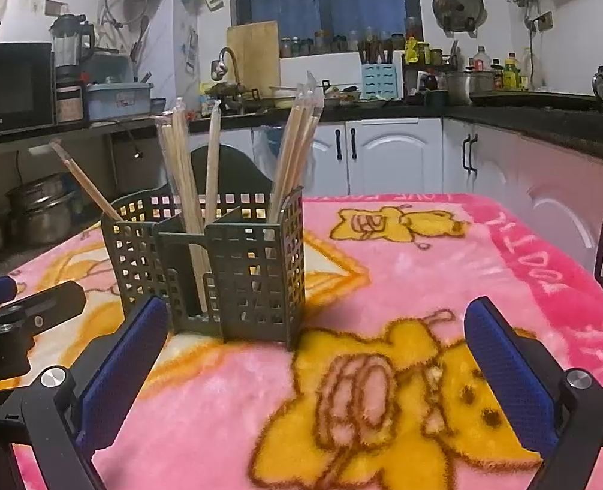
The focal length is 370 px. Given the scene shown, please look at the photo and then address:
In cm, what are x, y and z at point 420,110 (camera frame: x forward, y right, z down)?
(138.2, 48.9, -54.3)

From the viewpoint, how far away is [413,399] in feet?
0.748

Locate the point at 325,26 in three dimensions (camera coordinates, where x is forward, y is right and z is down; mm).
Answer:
(1894, 132, -1278)

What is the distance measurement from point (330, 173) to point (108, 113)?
0.978 m

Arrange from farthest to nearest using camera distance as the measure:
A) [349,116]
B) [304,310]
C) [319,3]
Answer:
[319,3] → [349,116] → [304,310]

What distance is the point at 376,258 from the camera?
1.474 feet

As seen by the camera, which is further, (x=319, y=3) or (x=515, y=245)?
(x=319, y=3)

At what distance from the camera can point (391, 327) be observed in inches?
12.31

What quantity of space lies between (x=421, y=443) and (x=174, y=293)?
0.764 ft

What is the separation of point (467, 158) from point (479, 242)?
0.698 meters

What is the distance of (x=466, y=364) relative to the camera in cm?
24.9

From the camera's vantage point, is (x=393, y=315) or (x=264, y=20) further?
(x=264, y=20)

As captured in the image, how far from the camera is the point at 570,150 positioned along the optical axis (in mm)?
418

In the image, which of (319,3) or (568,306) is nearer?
(568,306)

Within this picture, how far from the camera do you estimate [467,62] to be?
1.688 metres

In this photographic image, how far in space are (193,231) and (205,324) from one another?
8.4cm

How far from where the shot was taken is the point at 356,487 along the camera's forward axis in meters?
0.168

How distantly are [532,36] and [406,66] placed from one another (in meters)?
0.716

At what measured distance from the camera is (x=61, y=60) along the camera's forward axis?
0.998 m

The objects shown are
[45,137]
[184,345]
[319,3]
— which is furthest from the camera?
[319,3]

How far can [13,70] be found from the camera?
2.323ft

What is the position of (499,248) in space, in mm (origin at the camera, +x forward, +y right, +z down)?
(428, 254, 11)

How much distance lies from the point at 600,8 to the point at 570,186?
99.3 centimetres
